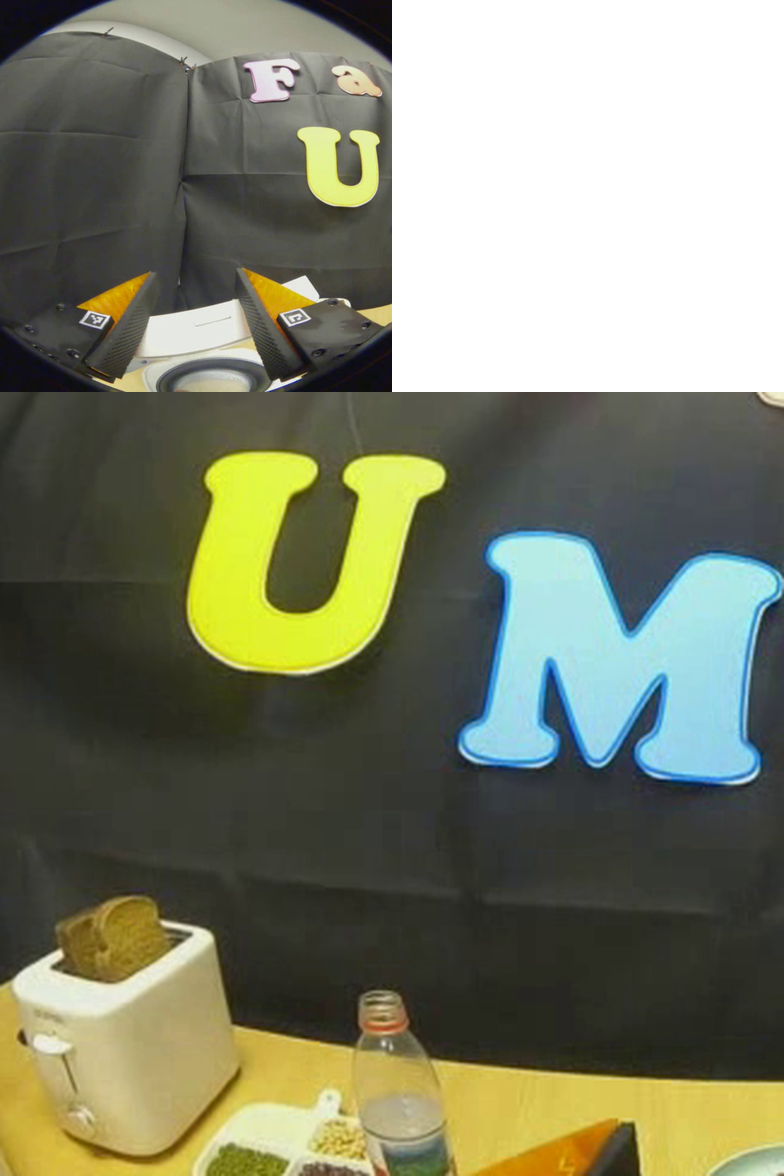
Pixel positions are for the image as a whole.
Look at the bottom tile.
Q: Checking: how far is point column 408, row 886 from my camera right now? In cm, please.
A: About 92 centimetres.
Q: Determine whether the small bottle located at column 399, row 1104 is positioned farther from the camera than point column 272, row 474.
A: No
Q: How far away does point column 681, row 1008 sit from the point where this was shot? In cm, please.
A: About 82 centimetres from the camera.
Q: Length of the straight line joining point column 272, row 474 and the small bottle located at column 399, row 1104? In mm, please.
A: About 843 millimetres, straight-line.
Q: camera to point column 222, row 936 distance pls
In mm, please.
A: The camera is 992 millimetres from point column 222, row 936.
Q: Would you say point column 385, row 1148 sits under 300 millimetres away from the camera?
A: No
